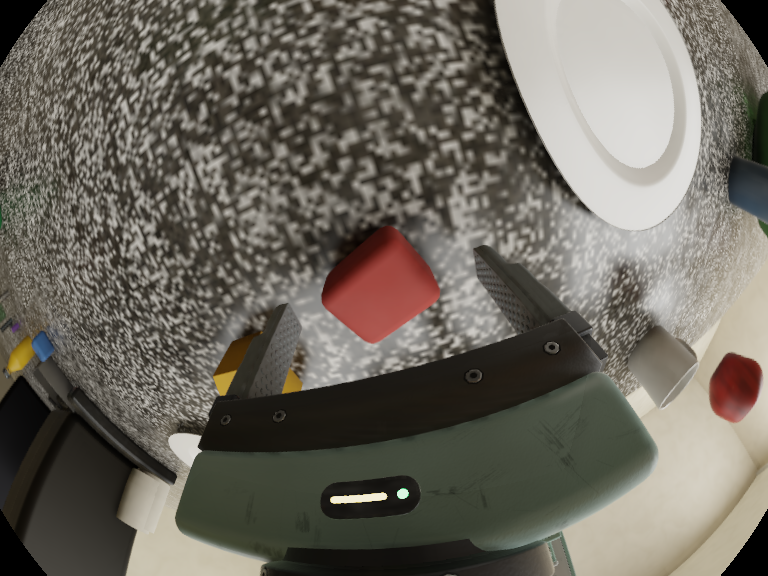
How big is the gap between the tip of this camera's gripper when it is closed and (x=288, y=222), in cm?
7.7

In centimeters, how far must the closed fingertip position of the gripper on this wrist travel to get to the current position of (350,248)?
4.2

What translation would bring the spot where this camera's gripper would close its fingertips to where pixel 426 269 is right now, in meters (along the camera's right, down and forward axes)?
(0.026, -0.012, 0.002)

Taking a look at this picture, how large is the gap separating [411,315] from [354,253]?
5.1 centimetres

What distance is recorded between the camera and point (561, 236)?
177mm

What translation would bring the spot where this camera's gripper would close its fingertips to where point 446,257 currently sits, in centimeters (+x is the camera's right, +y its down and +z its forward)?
(4.5, -2.3, 3.0)

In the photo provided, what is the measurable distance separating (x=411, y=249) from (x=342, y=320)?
59mm

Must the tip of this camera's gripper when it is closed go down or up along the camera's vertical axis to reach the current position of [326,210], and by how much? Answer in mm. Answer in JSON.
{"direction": "up", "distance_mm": 51}

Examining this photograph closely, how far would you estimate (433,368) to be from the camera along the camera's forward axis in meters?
0.062

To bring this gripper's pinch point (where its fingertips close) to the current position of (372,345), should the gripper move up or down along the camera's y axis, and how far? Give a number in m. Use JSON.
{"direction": "down", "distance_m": 0.047}

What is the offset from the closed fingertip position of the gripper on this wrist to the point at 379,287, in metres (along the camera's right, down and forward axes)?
(-0.001, -0.001, -0.007)

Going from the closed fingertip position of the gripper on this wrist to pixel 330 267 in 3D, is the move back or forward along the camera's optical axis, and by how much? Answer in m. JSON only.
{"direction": "forward", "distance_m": 0.029}

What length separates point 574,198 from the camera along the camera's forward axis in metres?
0.162

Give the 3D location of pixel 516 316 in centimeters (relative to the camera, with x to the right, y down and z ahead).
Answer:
(5.4, 1.2, 9.9)

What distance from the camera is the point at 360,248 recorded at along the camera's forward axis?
160 millimetres

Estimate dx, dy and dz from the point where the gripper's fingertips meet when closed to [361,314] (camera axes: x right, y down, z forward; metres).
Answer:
(-0.012, 0.014, 0.001)

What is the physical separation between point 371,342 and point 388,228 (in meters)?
0.071

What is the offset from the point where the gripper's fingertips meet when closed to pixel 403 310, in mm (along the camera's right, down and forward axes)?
(12, 12, 1)

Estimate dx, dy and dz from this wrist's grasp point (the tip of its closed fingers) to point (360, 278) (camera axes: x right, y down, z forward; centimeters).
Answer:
(-1.1, -0.6, -1.0)

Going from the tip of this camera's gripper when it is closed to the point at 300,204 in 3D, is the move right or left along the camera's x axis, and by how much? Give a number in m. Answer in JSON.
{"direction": "left", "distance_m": 0.052}
